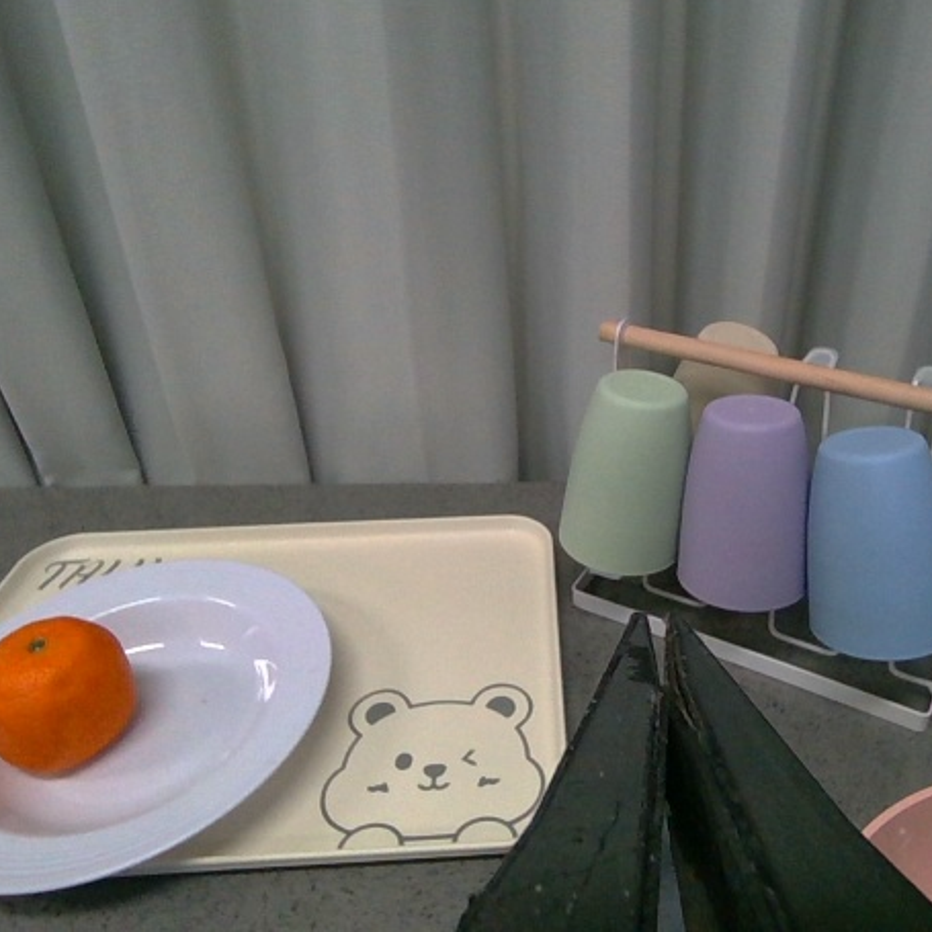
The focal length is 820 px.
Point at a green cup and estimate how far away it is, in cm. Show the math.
Pixel: (619, 521)
Opposite edges: (613, 574), (639, 369)
Apparent size = √((639 - 613)² + (574 - 369)²) = 207 px
Physical size ≈ 12.2 cm
Distance = focal length · physical size / apparent size = 820 · 12.2 / 207 = 48.3 cm
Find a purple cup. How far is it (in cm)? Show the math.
Pixel: (746, 476)
Opposite edges: (739, 611), (748, 396)
Apparent size = √((748 - 739)² + (611 - 396)²) = 215 px
Physical size ≈ 11.8 cm
Distance = focal length · physical size / apparent size = 820 · 11.8 / 215 = 45.0 cm
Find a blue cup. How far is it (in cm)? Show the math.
Pixel: (883, 582)
Opposite edges: (870, 429), (888, 658)
Apparent size = √((888 - 870)² + (658 - 429)²) = 230 px
Physical size ≈ 11.6 cm
Distance = focal length · physical size / apparent size = 820 · 11.6 / 230 = 41.4 cm
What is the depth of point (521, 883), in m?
0.061
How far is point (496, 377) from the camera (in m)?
0.640
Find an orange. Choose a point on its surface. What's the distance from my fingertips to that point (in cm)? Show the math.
Where the fingertips would meet: pixel (632, 633), depth ≈ 10.0 cm
Orange: pixel (50, 691), depth ≈ 40.0 cm
Ahead = object depth - fingertip depth = 40.0 - 10.0 = 30.0 cm
Right of the fingertips ≈ -26.4 cm
Down from the fingertips ≈ 9.7 cm
Straight-line distance = √(ahead² + right² + down²) = √(30.0² + (-26.4)² + 9.7²) = 41.1 cm
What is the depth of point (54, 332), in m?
0.592
